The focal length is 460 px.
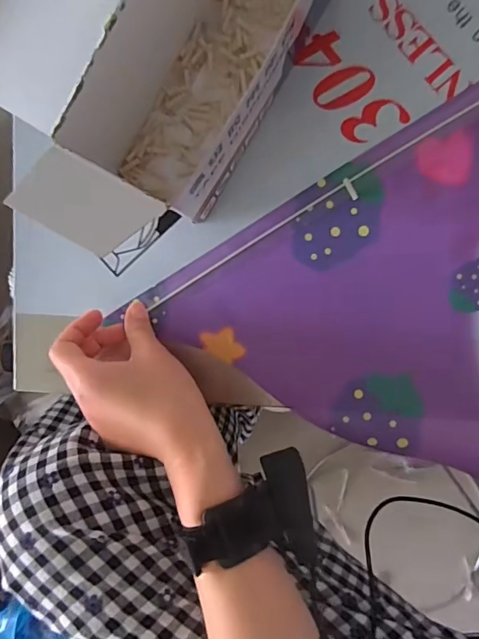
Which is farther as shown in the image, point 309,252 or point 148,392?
point 309,252

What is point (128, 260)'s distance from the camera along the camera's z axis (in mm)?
373

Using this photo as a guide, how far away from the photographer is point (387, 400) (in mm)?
360

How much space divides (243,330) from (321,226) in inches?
3.94

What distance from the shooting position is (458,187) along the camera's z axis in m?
0.337

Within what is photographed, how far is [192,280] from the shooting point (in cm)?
36.8

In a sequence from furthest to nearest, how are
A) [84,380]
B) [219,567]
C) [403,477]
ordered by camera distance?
[403,477]
[84,380]
[219,567]

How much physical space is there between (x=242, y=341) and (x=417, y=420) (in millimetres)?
150

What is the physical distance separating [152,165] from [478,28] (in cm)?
26.0

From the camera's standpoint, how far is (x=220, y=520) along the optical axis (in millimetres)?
285

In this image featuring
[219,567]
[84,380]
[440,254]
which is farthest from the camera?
[440,254]

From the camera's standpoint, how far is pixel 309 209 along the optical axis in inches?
13.79

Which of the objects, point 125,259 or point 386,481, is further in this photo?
point 386,481

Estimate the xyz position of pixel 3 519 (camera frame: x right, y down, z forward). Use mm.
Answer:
(-155, 131, 315)

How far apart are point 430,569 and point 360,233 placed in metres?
0.806

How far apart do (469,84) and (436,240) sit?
11.6 cm

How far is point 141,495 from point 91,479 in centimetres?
3.7

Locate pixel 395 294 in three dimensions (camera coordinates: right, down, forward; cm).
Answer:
(12.1, -2.0, 35.4)

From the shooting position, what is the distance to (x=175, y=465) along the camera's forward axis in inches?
11.93

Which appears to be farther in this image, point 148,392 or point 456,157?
point 456,157

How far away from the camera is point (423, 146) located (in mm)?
335

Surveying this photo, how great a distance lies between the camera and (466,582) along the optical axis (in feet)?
2.777

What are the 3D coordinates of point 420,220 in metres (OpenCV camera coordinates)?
(0.137, -0.075, 0.343)
